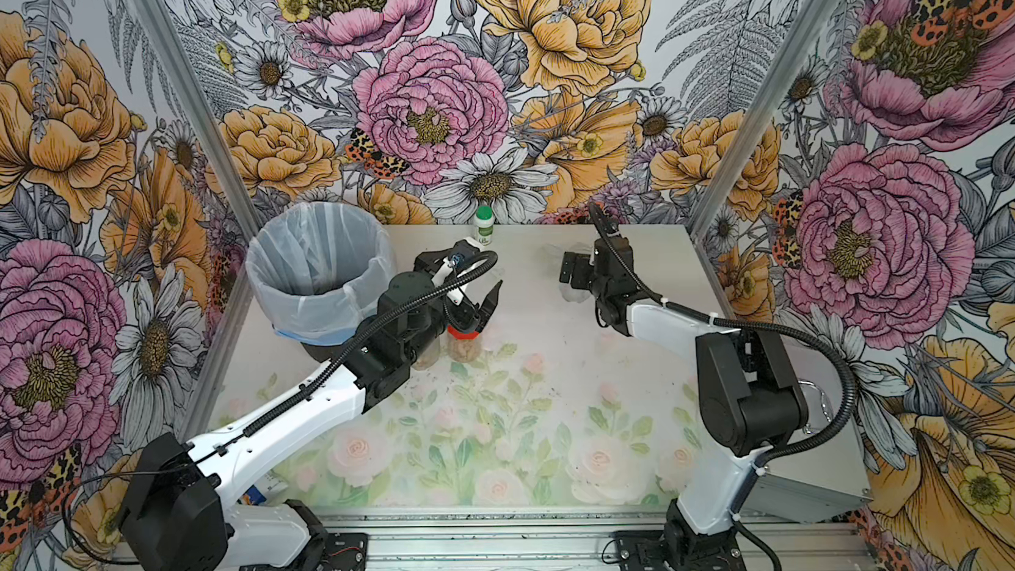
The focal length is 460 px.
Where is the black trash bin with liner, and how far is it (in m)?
(317, 271), 0.982 m
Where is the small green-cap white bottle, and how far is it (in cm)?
(485, 215), 114.9 cm
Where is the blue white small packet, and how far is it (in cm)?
(251, 496), 78.7 cm
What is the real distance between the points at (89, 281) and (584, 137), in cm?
98.0
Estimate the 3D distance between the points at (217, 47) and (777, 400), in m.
1.084
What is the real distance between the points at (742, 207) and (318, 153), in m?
1.006
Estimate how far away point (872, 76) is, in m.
0.752
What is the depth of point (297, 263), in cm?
92.4
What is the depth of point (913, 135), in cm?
68.4
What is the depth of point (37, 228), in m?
0.624
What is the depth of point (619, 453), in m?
0.867
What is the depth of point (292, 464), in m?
0.851
